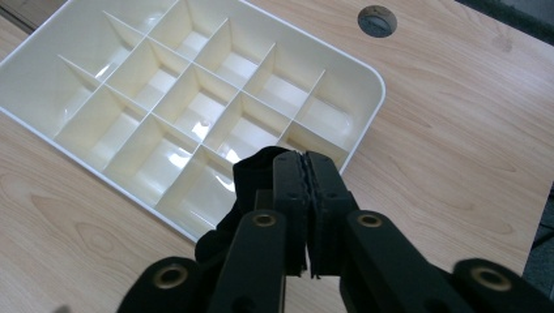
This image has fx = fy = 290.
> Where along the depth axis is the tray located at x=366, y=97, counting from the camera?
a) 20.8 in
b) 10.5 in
b) 10.5 in
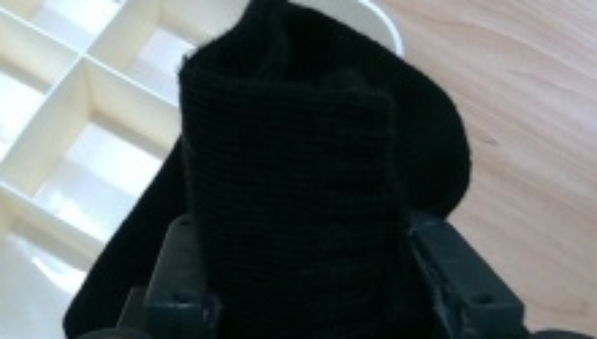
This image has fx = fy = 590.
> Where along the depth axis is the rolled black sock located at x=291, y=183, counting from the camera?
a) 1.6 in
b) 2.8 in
b) 2.8 in
